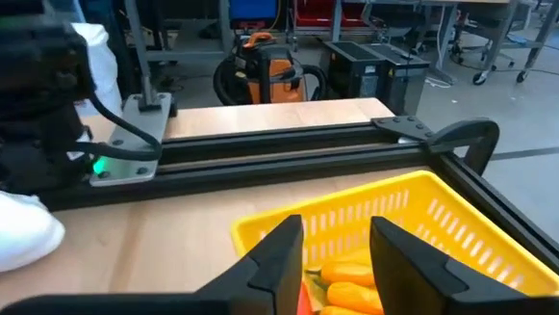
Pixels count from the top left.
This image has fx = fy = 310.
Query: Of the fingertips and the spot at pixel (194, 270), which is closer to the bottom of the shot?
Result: The spot at pixel (194, 270) is closer to the bottom edge than the fingertips.
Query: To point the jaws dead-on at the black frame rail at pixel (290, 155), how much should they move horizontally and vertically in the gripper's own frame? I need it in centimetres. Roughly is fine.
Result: The gripper should go 3 centimetres left and 4 centimetres down.
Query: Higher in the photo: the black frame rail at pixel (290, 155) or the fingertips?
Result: The black frame rail at pixel (290, 155) is higher in the photo.
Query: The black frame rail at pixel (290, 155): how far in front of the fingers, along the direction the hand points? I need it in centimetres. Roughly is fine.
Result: 21 centimetres forward.
